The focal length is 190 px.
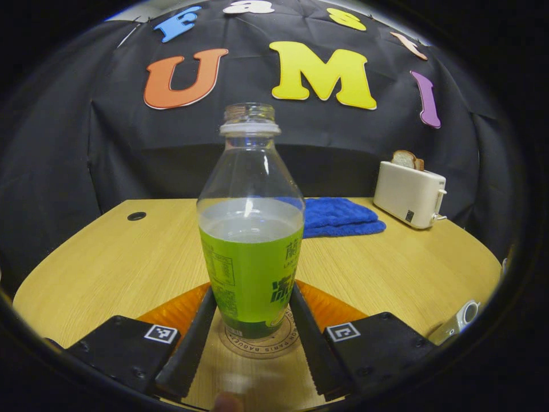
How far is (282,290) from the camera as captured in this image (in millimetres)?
102

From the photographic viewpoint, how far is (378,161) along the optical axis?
0.489m

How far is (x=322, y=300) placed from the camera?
0.106 metres

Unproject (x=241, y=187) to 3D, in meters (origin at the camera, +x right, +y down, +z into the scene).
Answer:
(-0.015, -0.010, 0.084)

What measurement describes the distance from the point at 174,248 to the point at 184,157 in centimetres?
30.2

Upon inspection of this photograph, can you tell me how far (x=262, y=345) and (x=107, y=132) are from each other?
0.720 meters

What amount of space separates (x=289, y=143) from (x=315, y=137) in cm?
7.5

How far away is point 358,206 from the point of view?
388mm

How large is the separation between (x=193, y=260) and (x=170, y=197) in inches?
13.21

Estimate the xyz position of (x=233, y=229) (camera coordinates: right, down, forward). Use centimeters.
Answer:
(-1.8, 1.2, 8.1)

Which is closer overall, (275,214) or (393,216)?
(275,214)

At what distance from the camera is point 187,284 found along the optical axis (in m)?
0.175

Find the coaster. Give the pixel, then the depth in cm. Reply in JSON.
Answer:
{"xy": [259, 343], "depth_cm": 11.7}

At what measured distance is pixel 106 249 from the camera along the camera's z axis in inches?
7.94

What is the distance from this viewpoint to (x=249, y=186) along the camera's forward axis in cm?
8.4

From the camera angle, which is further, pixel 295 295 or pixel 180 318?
pixel 295 295

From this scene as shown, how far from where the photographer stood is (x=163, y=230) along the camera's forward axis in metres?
0.290

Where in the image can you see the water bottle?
[251,252]

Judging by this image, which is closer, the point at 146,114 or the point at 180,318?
the point at 180,318
